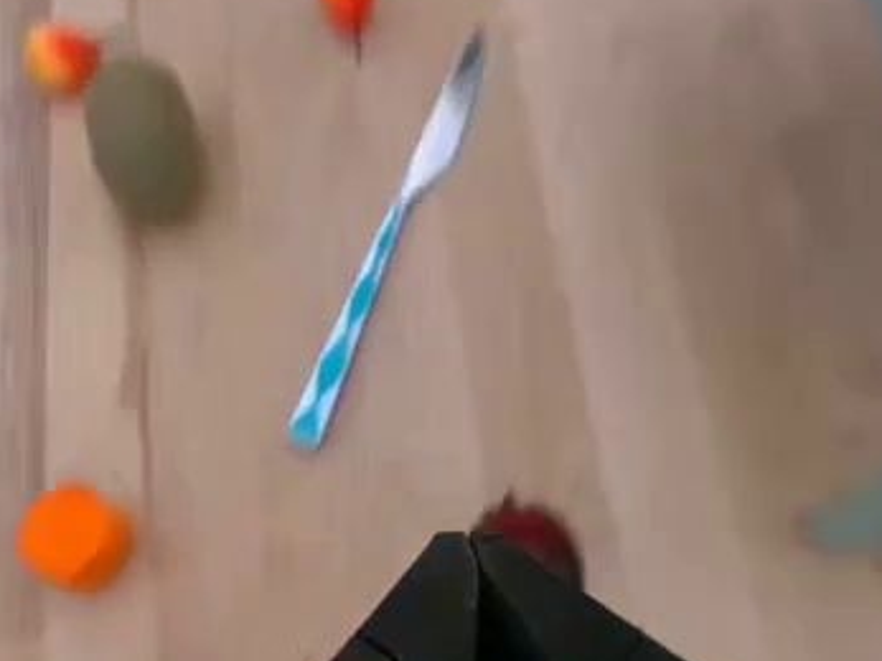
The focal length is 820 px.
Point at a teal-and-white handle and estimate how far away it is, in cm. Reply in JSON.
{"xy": [311, 420], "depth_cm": 34.1}
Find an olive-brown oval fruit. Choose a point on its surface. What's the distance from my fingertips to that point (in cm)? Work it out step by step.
Where the fingertips would meet: pixel (465, 561), depth ≈ 10.9 cm
Olive-brown oval fruit: pixel (135, 105), depth ≈ 35.4 cm
Forward = object depth - fingertip depth = 35.4 - 10.9 = 24.5 cm
Right of the fingertips ≈ -11.9 cm
Down from the fingertips ≈ -15.6 cm
Distance = sqrt(forward^2 + right^2 + down^2) = sqrt(24.5^2 + (-11.9)^2 + (-15.6)^2) = 31.4 cm
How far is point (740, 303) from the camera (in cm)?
35.1
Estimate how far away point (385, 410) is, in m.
0.350
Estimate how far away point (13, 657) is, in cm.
33.1
